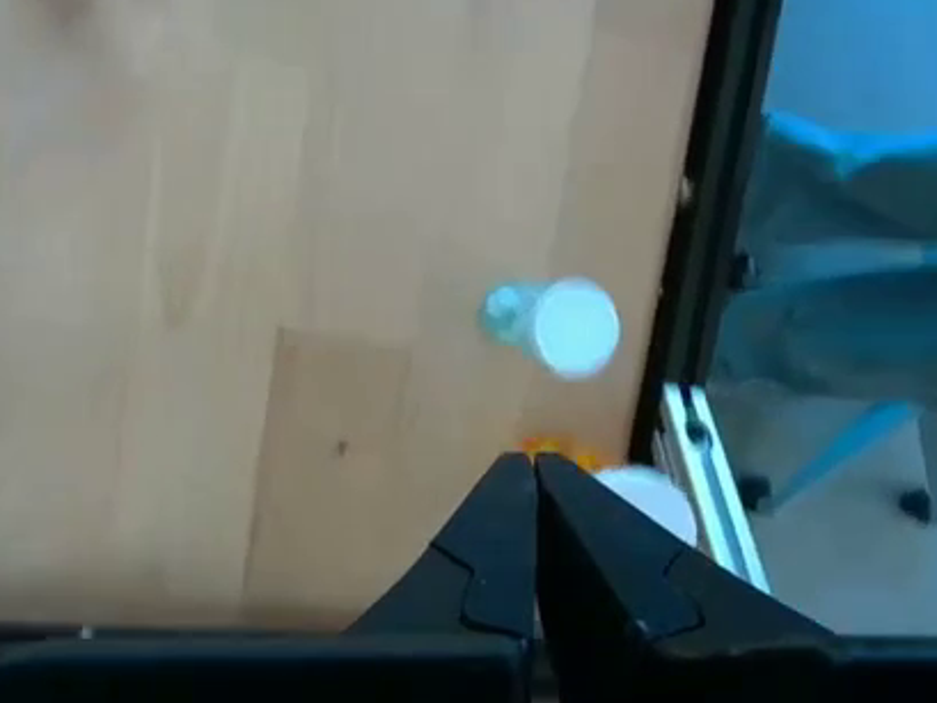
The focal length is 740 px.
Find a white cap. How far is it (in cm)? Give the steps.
Pixel: (573, 317)
Endpoints: (540, 298), (610, 357)
Apparent span = √((610 − 540)² + (357 − 298)²) = 92 px
Actual span ≈ 2.7 cm
Distance = focal length × actual span / apparent span = 740 × 2.7 / 92 = 21.7 cm
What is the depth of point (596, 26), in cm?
27.2
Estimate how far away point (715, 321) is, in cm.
30.0
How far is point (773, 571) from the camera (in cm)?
138.2
